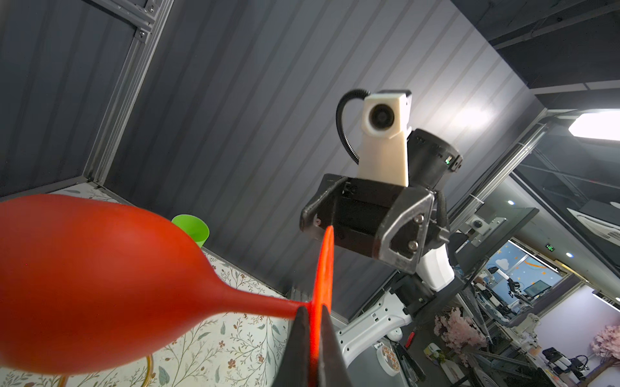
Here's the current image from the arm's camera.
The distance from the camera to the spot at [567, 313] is 90.1 inches.
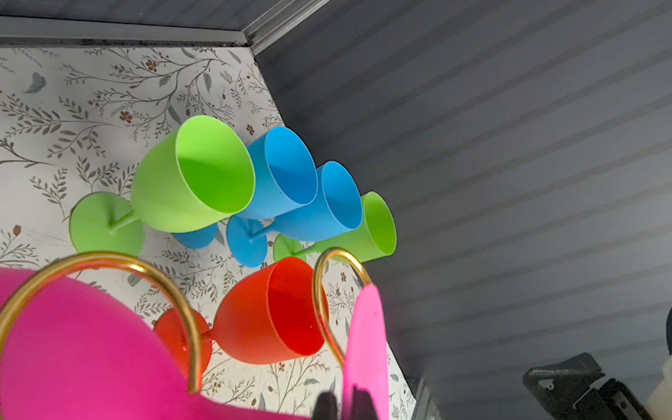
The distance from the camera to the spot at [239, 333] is 14.2 inches.
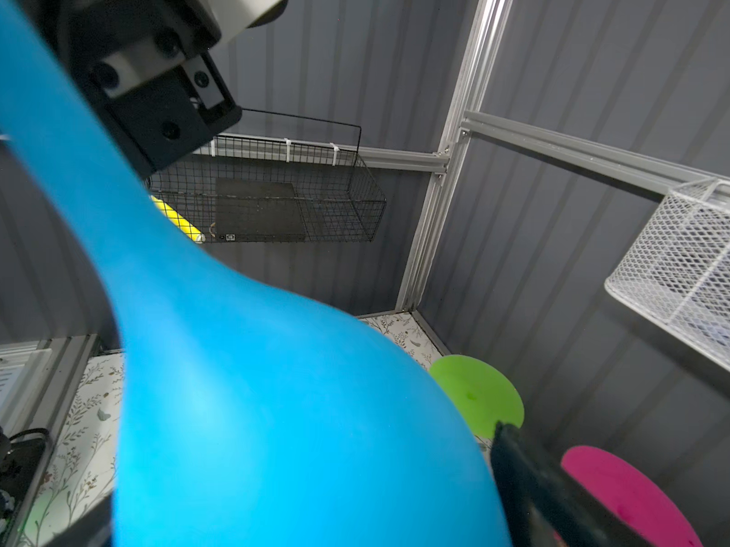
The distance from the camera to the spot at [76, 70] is 3.4 inches.
